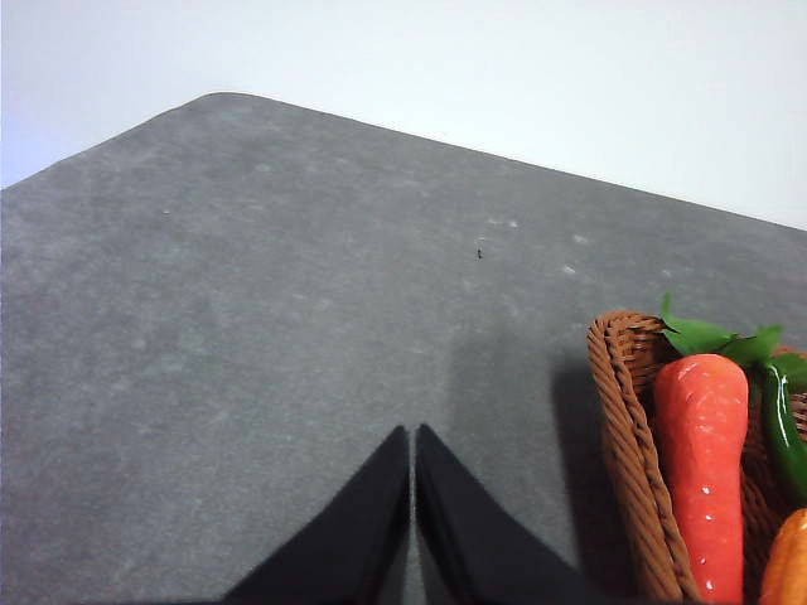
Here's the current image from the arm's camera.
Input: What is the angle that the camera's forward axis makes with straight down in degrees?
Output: 58
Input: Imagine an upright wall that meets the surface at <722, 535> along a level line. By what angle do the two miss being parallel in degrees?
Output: 59
